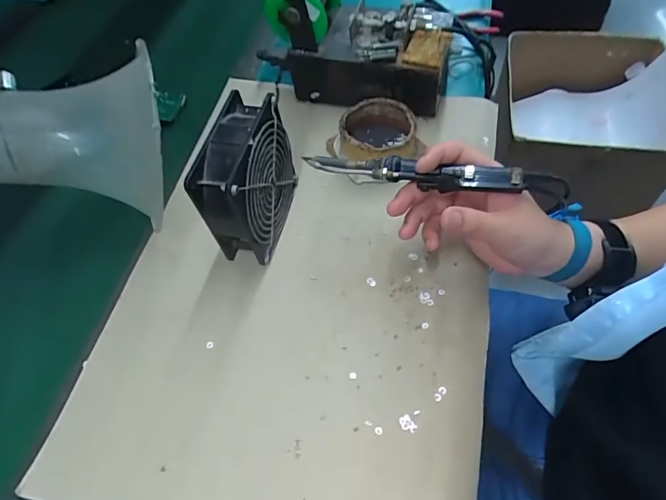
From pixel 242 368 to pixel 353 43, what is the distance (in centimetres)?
37.2

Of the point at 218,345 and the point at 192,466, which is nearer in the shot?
the point at 192,466

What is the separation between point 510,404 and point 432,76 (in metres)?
0.376

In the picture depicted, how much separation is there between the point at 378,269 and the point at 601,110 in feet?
3.452

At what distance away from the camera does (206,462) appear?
1.180 feet

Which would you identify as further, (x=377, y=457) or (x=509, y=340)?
(x=509, y=340)

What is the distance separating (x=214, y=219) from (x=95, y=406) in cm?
18.8

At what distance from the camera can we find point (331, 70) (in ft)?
1.688

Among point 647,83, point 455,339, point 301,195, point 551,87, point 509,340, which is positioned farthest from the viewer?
point 551,87

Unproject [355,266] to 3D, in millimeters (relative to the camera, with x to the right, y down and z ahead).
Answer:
(22, 16, 434)

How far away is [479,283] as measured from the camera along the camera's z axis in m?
0.418

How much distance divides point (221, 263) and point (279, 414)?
160 mm

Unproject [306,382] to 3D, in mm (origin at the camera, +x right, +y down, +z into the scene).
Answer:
(-23, 113, 381)

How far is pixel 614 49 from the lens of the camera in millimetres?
1092

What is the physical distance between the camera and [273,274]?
0.438 metres

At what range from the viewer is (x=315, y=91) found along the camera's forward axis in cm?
54.8

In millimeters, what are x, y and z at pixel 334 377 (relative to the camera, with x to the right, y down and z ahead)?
(1, 109, 378)

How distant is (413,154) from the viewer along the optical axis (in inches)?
19.44

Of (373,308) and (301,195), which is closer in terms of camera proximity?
(373,308)

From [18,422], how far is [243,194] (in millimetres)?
315

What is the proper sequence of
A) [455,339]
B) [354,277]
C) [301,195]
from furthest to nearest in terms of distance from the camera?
1. [301,195]
2. [354,277]
3. [455,339]

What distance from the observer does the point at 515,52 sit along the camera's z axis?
3.807 feet

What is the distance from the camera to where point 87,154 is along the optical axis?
391 millimetres
